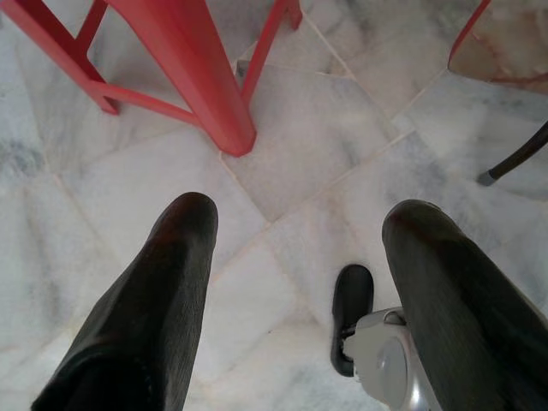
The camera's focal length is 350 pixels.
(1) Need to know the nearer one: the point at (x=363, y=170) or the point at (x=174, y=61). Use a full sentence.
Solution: Of the point at (x=363, y=170) and the point at (x=174, y=61), the lower depth value goes to the point at (x=174, y=61).
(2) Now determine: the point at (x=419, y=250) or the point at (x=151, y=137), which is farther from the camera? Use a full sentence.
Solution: Checking the point at (x=419, y=250) against the point at (x=151, y=137), the farther from the camera turns out to be the point at (x=151, y=137).
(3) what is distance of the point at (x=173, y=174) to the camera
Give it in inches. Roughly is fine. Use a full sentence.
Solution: The point at (x=173, y=174) lies at roughly 27 inches from the camera.
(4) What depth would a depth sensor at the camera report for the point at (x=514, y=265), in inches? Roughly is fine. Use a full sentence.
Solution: The distance from the camera to the point at (x=514, y=265) is 25 inches.
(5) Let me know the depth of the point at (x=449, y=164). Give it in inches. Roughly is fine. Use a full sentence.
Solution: The camera's distance to the point at (x=449, y=164) comes out to 26 inches.
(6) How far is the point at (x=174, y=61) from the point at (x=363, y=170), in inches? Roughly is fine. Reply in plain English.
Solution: Straight-line distance, the point at (x=174, y=61) to the point at (x=363, y=170): 16 inches.
